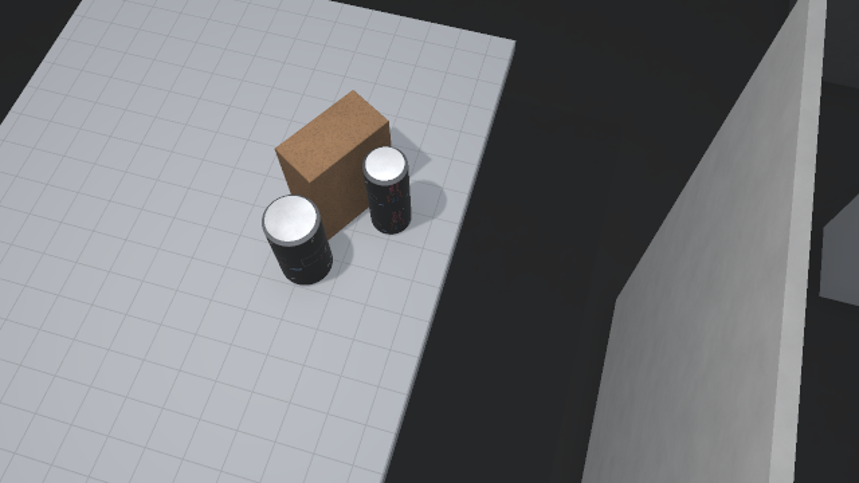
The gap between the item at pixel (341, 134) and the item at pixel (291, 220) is 5 mm.
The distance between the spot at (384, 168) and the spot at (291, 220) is 120 mm.
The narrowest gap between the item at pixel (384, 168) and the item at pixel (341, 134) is 6 mm.
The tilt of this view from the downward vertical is 26 degrees.
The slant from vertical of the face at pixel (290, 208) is 90 degrees.
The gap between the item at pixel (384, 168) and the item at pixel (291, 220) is 64 mm.
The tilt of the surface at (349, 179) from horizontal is 90 degrees.
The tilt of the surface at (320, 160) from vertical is 90 degrees.
